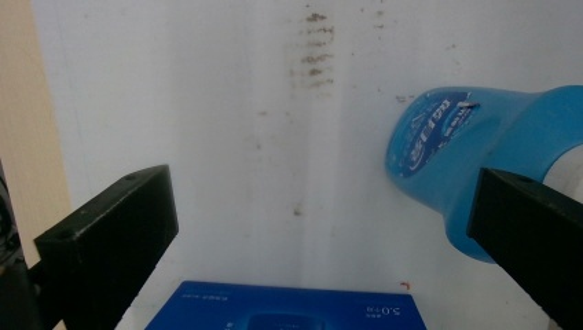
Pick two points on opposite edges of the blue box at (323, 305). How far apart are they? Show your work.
Actual size ~ 24.3 cm
Edges: (164, 305), (414, 305)
Size in the image = 414 - 164 = 250 px
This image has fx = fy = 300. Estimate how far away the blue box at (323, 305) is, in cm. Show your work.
Depth = focal length * actual size / size in the image = 300 * 24.3 / 250 = 29.2 cm
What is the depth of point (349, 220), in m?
0.296
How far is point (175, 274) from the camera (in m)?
0.327
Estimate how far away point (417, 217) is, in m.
0.289
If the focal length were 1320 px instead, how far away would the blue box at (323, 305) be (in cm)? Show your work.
Depth = focal length * actual size / size in the image = 1320 * 24.3 / 250 = 128.3 cm
